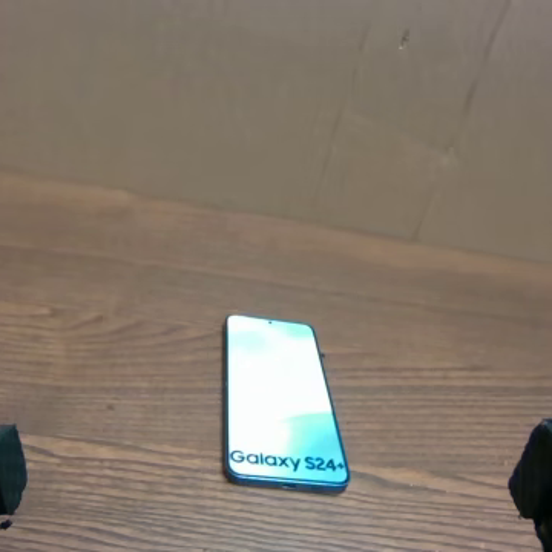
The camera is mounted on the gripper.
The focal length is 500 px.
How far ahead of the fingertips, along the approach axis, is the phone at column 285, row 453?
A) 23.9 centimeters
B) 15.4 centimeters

B

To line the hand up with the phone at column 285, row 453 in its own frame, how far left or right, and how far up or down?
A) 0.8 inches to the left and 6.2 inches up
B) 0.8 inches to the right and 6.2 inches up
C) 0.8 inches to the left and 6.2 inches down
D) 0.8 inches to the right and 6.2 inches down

D

